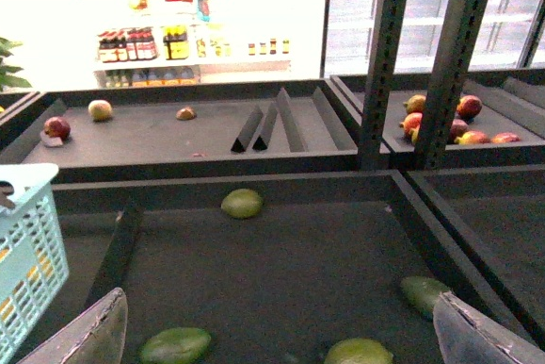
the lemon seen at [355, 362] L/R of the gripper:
Right
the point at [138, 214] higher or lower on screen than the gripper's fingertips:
Higher
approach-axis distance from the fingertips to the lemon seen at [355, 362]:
24.6 cm
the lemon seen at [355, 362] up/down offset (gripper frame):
32.5 cm down
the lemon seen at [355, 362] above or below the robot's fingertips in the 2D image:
Below
